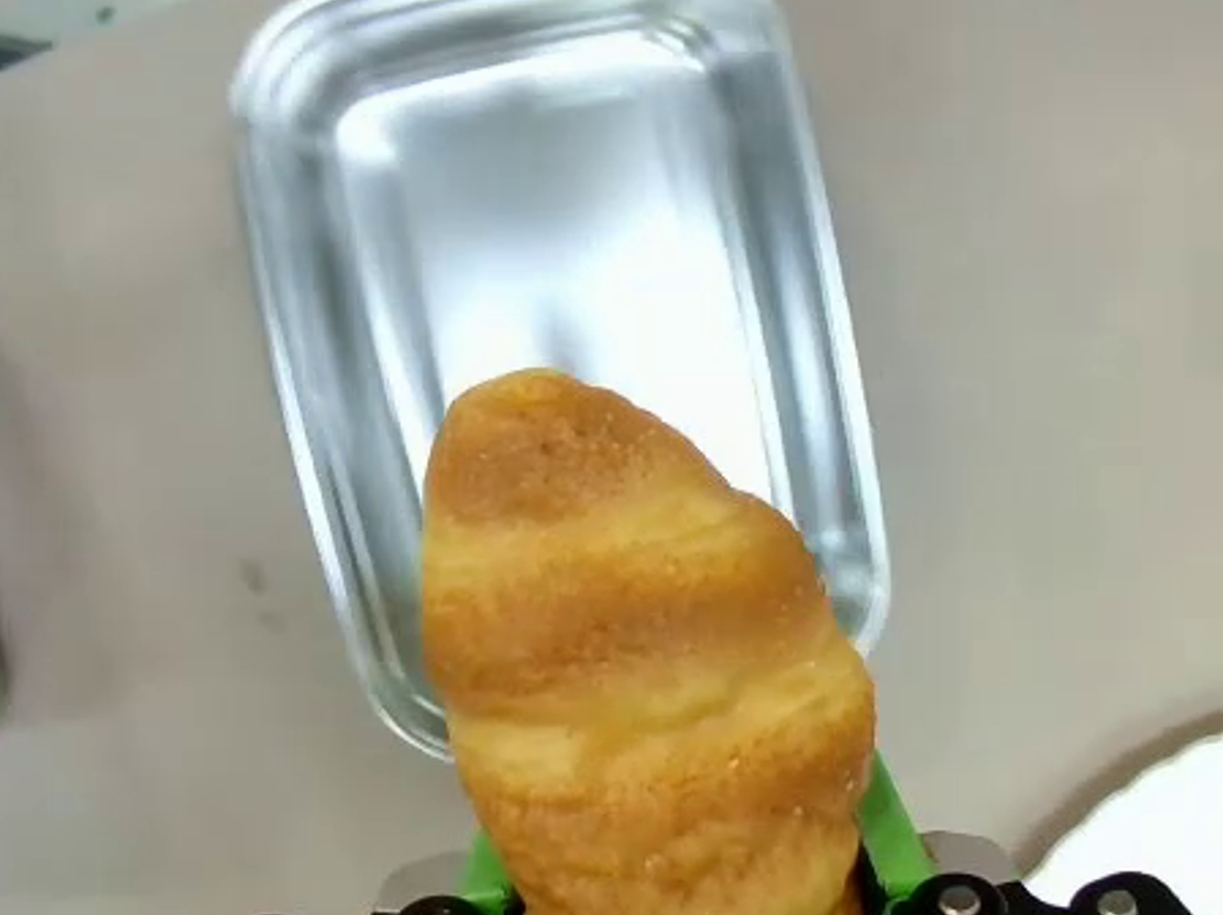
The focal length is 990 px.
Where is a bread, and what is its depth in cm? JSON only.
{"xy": [652, 679], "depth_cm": 10.3}
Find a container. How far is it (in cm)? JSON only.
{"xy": [537, 167], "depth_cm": 25.6}
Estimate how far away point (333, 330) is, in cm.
24.7
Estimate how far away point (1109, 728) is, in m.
0.30
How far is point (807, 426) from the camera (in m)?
0.26
